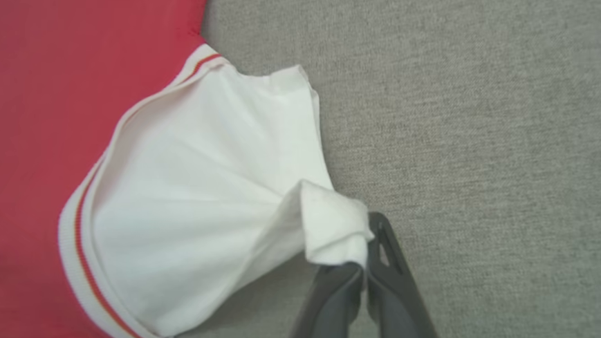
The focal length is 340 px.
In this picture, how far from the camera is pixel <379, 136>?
roughly 14.3 centimetres
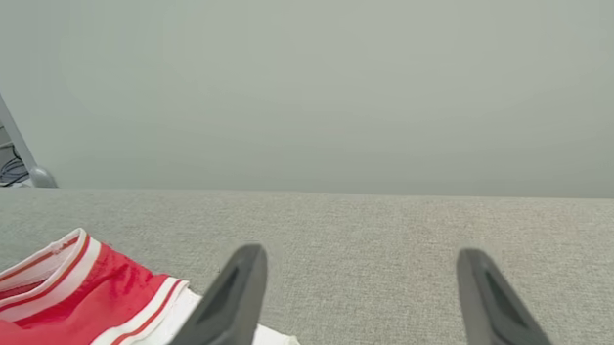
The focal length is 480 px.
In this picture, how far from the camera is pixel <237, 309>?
roughly 8.9 centimetres
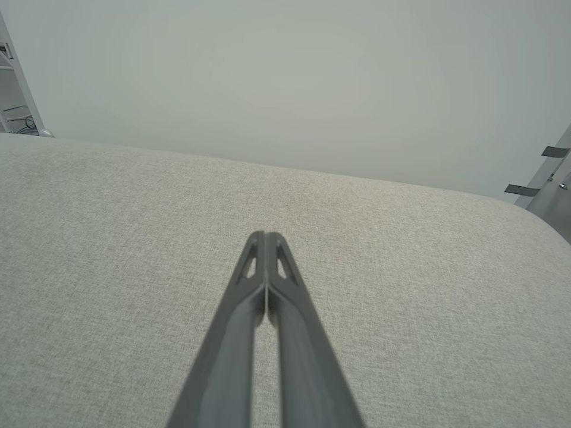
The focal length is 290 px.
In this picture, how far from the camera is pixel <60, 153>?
roughly 40.7 centimetres
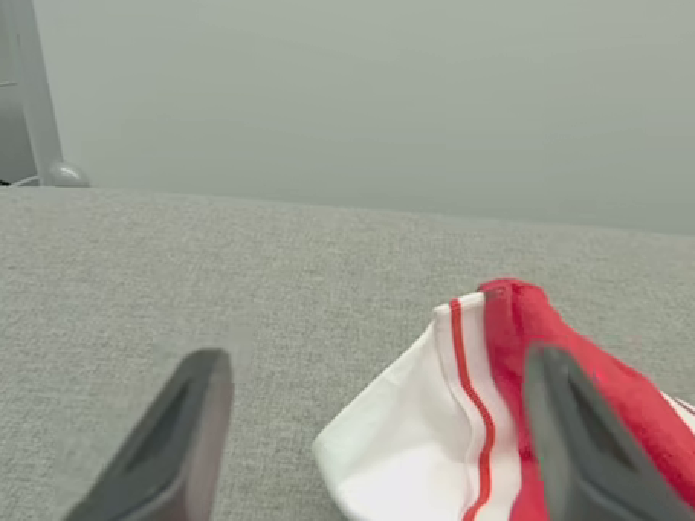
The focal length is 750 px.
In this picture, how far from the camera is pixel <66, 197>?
roughly 43.1 centimetres
